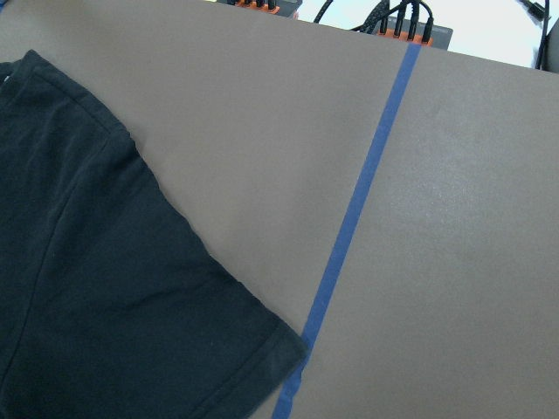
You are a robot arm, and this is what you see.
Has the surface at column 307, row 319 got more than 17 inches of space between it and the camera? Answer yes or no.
No
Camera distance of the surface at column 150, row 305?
11 inches
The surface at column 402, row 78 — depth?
13 inches
